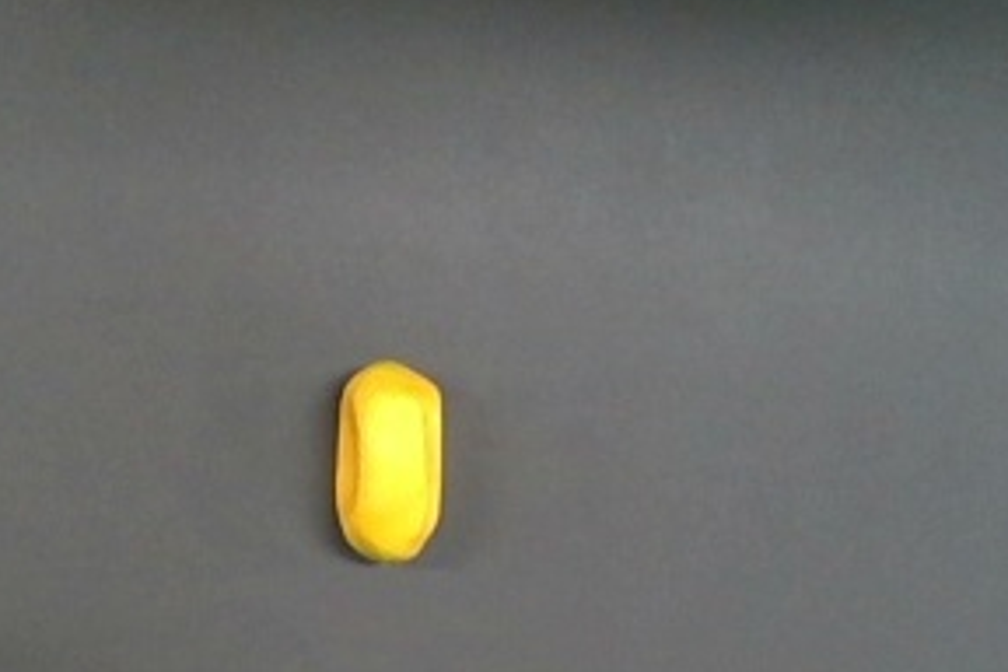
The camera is 580 mm above the work surface.
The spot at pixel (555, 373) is 0 mm above the work surface.
